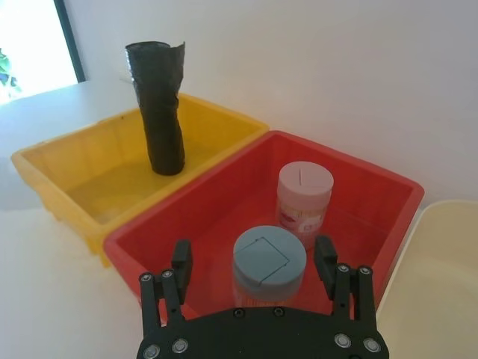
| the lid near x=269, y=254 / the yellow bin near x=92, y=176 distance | 11.5 in |
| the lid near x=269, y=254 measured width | 1.8 in |
